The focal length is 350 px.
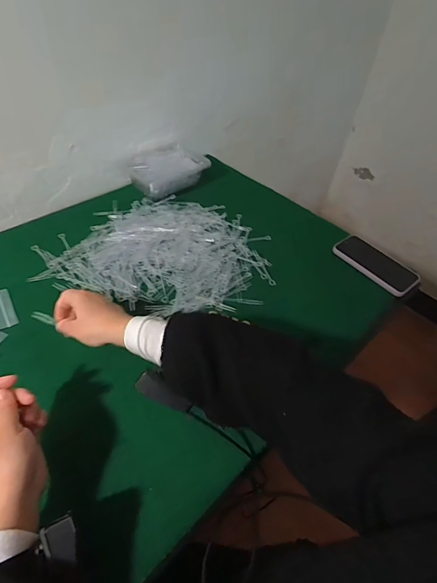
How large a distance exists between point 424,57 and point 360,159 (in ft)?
1.475

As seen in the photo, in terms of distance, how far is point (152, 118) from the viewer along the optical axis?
0.765 m

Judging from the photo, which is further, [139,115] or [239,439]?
[139,115]

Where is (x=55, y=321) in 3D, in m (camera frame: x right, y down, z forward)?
(-0.222, 0.041, 0.474)

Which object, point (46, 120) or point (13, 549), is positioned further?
point (46, 120)

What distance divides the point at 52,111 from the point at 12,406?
1.722ft

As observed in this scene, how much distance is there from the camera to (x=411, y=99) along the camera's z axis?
110.9cm

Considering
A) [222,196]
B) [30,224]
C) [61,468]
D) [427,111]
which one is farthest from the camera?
[427,111]

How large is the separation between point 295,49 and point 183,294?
766 mm

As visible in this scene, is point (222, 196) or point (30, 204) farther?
point (222, 196)

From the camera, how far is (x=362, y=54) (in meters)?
1.296

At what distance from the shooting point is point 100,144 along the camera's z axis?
71.2cm

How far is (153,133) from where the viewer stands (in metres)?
0.786

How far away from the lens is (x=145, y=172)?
722 mm

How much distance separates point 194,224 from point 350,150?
41.76 inches

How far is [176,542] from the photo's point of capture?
1.187 ft

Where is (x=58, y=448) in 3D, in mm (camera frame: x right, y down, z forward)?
(-189, 186, 411)

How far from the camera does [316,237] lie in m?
0.688

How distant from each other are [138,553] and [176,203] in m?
0.608

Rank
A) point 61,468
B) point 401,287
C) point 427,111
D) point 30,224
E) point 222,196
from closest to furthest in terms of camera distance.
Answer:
1. point 61,468
2. point 401,287
3. point 30,224
4. point 222,196
5. point 427,111

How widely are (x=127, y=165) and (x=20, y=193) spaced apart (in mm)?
226

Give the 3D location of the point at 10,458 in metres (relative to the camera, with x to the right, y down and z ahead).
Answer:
(-0.191, 0.154, 0.319)

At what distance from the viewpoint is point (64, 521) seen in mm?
310
